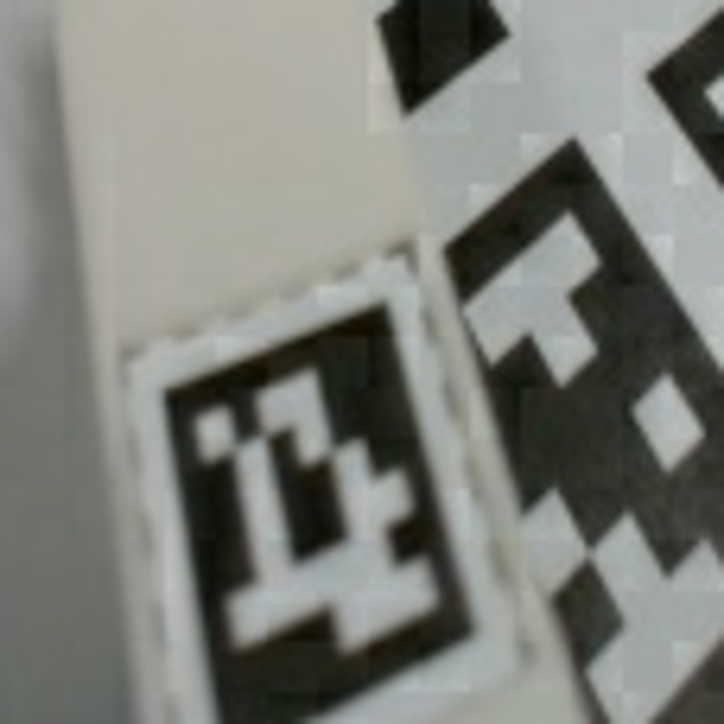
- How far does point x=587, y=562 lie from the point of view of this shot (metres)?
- Approximately 0.110 metres.
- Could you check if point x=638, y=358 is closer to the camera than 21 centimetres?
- Yes.
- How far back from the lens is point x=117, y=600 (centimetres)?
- I'd estimate 10.8 centimetres.
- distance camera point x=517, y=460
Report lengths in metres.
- Estimated at 0.114 metres.
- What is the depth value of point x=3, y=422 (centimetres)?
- It's roughly 11.6 centimetres from the lens.
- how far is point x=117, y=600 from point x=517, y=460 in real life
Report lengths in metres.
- Looks like 0.045 metres.
